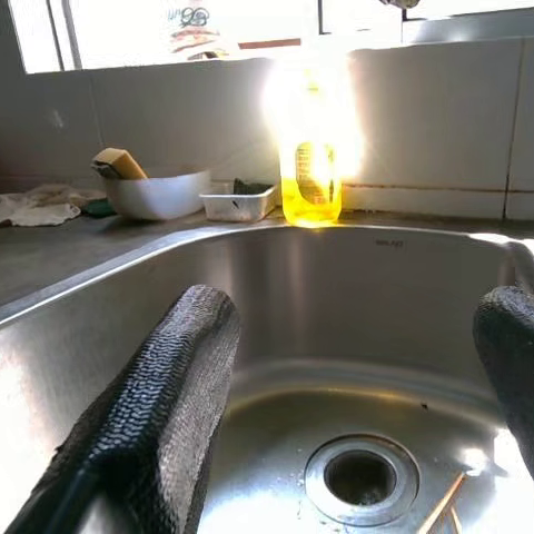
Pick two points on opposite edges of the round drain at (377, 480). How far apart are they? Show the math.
True span ≈ 10.5 cm
Opposite edges: (305, 480), (417, 480)
Span in pixels = 417 − 305 = 112 px
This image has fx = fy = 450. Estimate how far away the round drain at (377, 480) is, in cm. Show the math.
Distance = focal length × true span ÷ span in pixels = 450 × 10.5 ÷ 112 = 42.2 cm
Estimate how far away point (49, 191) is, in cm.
69.3
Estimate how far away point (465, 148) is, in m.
0.48
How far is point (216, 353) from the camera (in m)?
0.08
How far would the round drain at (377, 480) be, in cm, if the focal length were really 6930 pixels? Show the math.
Distance = focal length × true span ÷ span in pixels = 6930 × 10.5 ÷ 112 = 649.7 cm
